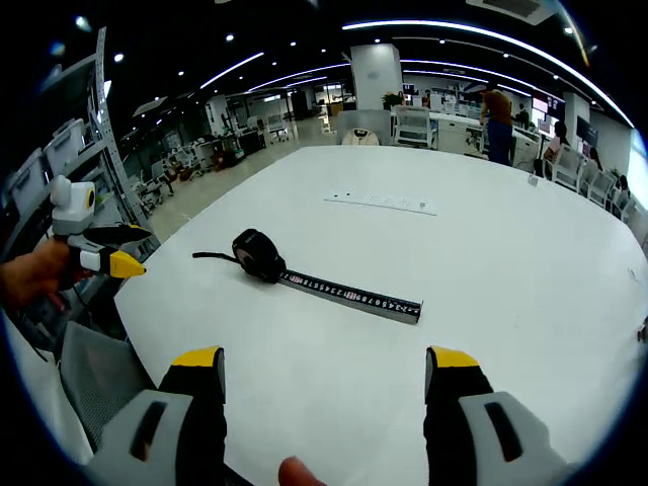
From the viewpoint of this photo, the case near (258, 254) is 32.4 cm away.
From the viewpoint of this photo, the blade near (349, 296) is 30.1 cm away.
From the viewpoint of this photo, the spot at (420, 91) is 431.0 cm away.
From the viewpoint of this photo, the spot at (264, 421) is 18.4 cm away.
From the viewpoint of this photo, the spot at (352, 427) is 17.2 cm away.
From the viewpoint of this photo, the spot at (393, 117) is 244.7 cm away.
